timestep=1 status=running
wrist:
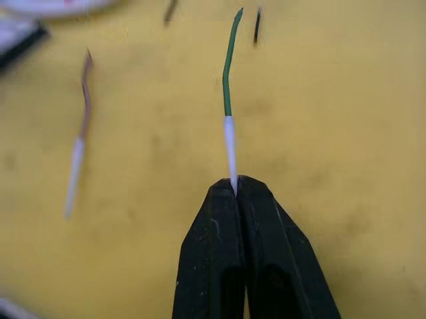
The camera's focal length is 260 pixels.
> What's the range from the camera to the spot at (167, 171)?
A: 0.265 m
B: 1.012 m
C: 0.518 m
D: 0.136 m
D
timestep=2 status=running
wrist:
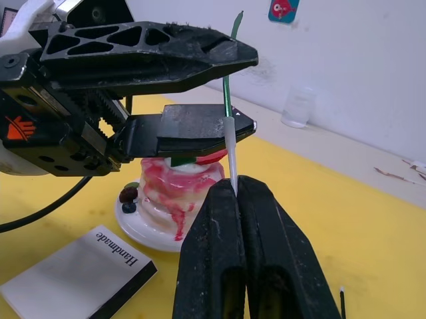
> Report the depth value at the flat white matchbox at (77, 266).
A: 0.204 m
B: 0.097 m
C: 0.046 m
A
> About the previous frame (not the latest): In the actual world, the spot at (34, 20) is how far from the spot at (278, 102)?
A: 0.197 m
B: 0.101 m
A
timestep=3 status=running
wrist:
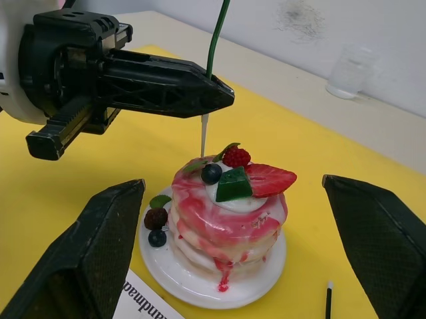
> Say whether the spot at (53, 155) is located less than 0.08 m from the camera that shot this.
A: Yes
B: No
B
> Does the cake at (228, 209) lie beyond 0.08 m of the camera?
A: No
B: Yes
B
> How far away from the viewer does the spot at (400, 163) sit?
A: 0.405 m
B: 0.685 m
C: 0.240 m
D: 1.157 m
A
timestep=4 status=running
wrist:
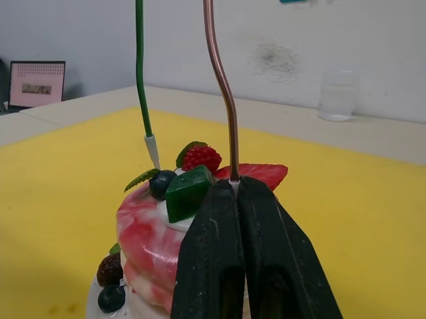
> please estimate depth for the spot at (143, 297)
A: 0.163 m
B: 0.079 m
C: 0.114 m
C
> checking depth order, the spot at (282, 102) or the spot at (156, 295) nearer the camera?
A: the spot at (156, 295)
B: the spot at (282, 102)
A
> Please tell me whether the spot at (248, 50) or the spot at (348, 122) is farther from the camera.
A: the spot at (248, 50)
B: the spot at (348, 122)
A
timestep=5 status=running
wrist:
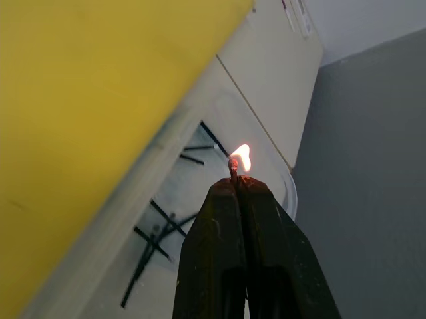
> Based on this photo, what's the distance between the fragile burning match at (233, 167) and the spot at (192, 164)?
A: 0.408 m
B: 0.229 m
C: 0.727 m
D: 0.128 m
D
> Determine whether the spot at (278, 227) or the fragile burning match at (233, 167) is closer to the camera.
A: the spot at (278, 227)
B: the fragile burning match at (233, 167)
A
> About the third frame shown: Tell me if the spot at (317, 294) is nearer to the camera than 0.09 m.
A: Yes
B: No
B
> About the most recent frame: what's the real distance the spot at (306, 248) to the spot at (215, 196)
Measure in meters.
0.029 m
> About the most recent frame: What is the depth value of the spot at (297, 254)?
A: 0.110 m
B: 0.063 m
B
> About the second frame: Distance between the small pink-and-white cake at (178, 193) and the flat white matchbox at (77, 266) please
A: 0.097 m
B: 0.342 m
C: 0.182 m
A
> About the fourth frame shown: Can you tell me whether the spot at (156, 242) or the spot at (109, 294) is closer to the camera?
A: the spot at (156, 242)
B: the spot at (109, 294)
A
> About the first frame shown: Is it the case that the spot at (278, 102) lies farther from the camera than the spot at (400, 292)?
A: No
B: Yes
B
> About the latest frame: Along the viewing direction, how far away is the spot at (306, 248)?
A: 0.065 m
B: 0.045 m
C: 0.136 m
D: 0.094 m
A
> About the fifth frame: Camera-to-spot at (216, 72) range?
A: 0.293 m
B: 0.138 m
A
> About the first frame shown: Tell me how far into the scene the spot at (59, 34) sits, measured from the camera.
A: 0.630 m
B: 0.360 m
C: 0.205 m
C
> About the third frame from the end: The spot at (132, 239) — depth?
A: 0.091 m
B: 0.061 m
A
